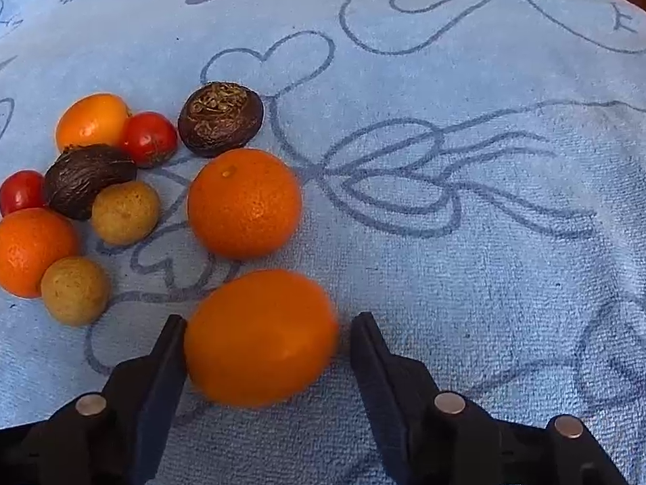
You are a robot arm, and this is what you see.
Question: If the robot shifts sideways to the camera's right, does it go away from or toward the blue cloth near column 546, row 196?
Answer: Toward.

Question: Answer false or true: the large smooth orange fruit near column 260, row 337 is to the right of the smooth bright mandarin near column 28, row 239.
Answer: True.

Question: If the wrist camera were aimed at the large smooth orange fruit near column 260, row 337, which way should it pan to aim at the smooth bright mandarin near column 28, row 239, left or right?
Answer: Left.

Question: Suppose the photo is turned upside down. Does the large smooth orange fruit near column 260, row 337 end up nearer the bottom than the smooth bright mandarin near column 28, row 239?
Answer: No.

